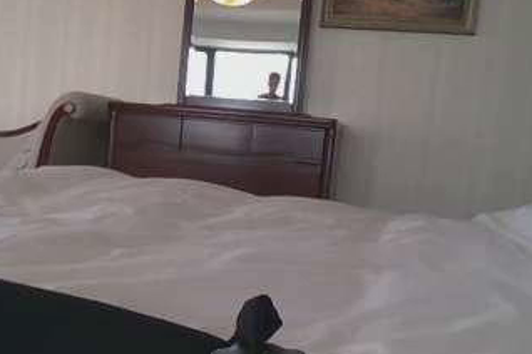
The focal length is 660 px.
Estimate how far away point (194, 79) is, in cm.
365.0
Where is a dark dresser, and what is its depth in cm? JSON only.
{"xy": [251, 151], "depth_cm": 316.8}
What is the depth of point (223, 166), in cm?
321.2
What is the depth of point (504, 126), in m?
3.333
